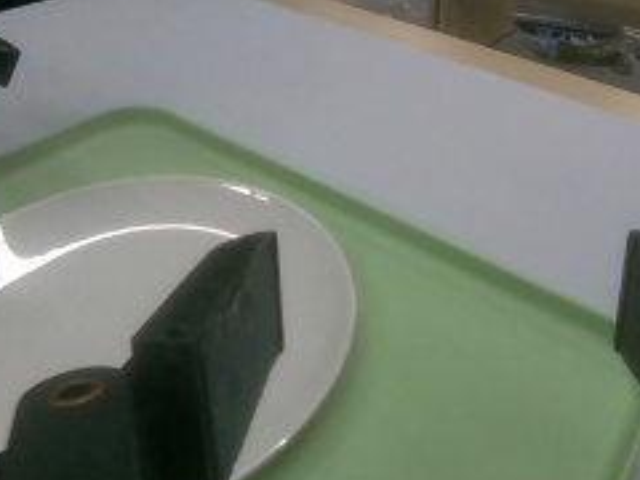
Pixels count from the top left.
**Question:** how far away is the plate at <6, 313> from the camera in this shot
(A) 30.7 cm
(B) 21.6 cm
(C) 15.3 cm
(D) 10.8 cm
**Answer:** A

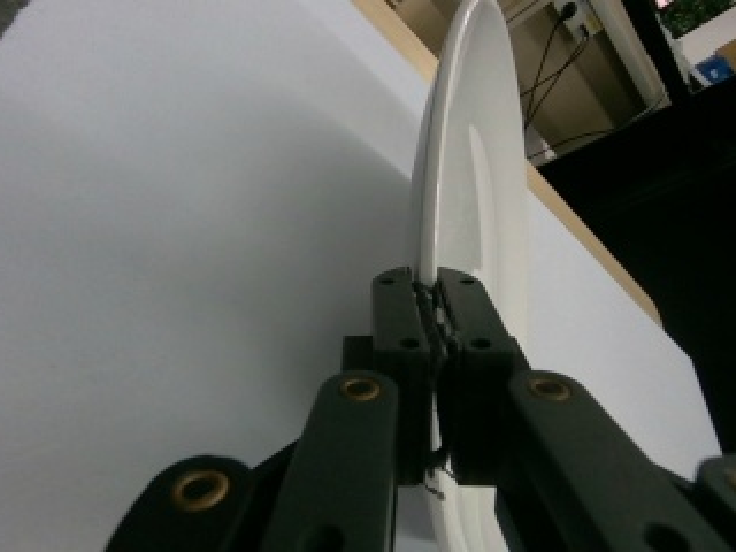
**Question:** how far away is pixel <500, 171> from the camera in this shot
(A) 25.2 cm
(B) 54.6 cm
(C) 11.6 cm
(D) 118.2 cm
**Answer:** A

